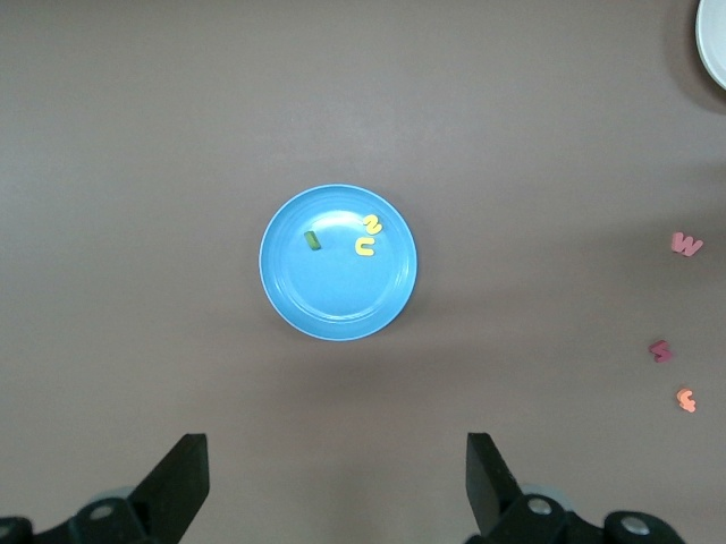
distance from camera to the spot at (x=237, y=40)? 21.0 in.
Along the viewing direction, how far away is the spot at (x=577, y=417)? 23.5 in.
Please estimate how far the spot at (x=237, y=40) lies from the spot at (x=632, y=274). 22.8 in.
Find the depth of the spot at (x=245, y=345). 23.3 in.
